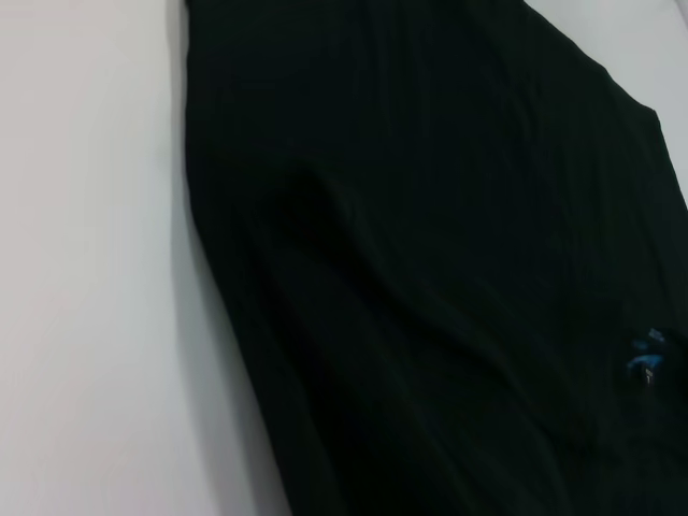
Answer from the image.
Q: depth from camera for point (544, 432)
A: That's 279 mm.
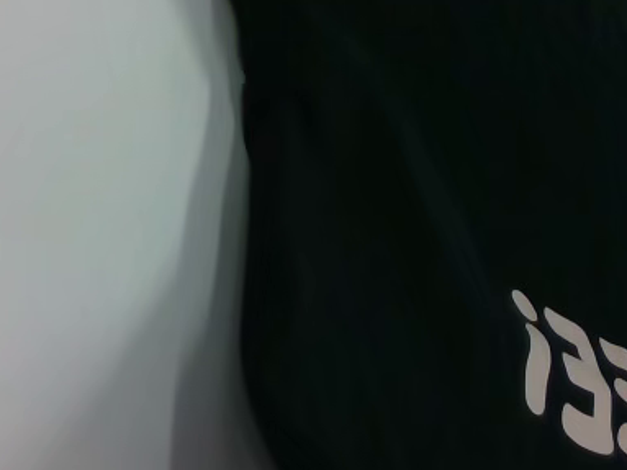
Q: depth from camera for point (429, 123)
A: That's 373 mm.
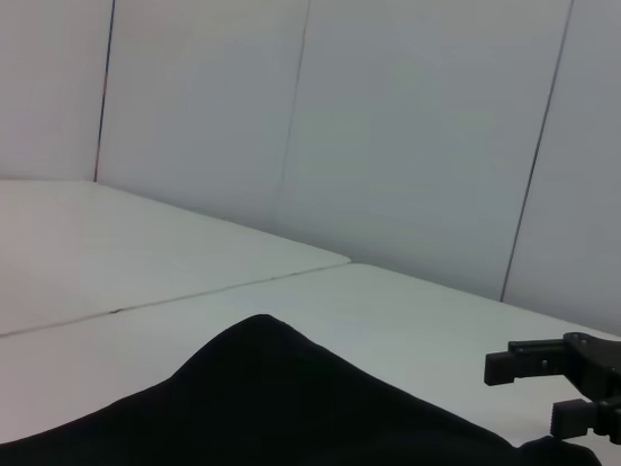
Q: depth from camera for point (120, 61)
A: That's 1177 mm.
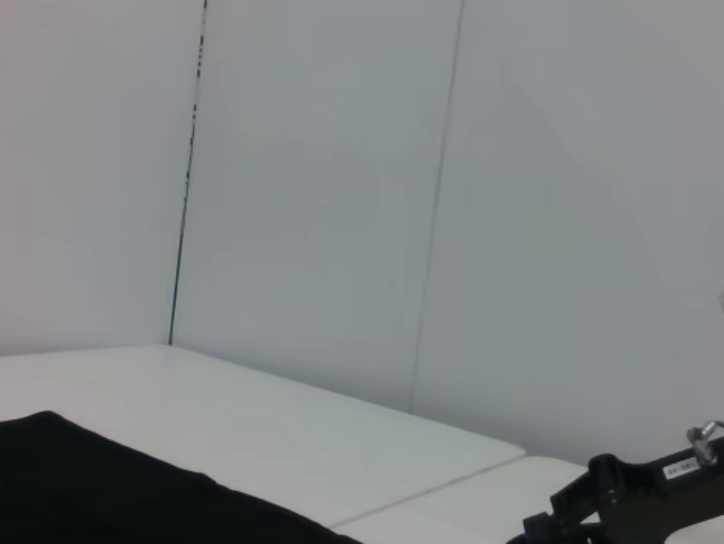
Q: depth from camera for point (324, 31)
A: That's 1135 mm.
